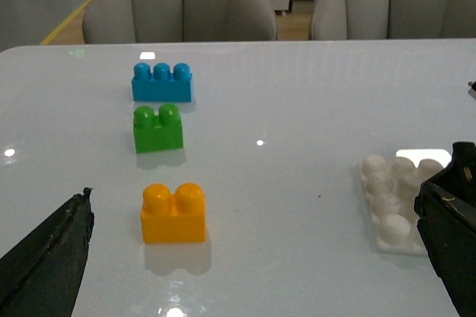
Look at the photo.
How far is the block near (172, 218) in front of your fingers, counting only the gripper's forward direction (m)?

Approximately 0.200 m.

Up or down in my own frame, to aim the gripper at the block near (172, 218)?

Go down.

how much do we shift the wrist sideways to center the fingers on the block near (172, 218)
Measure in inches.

1.7 in left, roughly.

